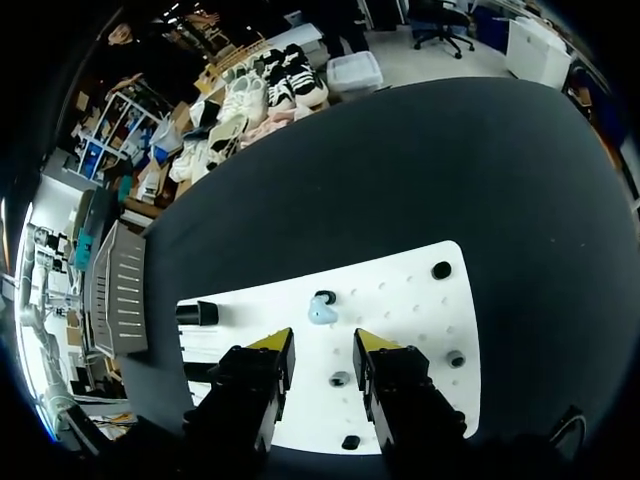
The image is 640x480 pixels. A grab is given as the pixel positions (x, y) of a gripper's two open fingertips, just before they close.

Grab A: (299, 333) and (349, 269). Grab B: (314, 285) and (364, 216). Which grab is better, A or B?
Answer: A

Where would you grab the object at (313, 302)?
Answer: [[313, 326], [350, 293]]

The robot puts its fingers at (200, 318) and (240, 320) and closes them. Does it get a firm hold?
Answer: Yes

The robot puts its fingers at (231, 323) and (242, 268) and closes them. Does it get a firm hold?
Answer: No

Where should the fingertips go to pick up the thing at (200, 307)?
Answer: [[218, 279], [219, 347]]

